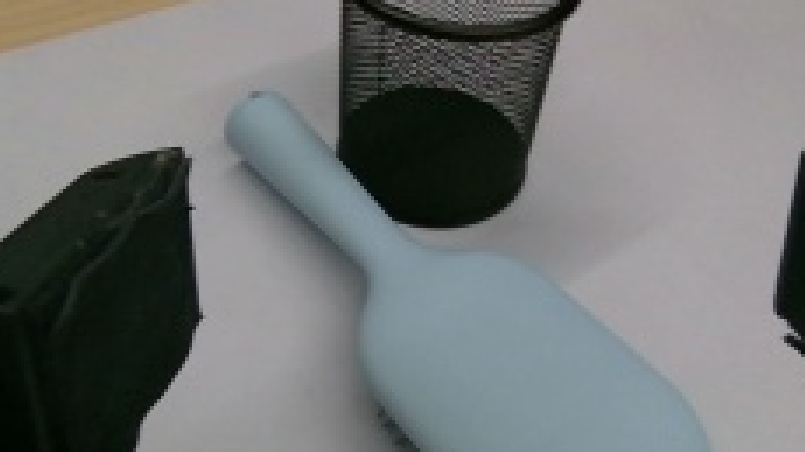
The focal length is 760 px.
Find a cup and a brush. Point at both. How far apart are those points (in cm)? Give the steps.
Cup: pixel (453, 50), depth ≈ 24.6 cm
Brush: pixel (523, 418), depth ≈ 21.2 cm
Difference in the image plane ≈ 11.1 cm
Depth difference = 24.6 - 21.2 = 3.4 cm
Distance = √(difference in the image plane² + depth difference²) = √(11.1² + 3.4²) = 11.6 cm
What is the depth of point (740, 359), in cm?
28.3
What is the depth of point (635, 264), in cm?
30.9
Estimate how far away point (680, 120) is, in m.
0.374
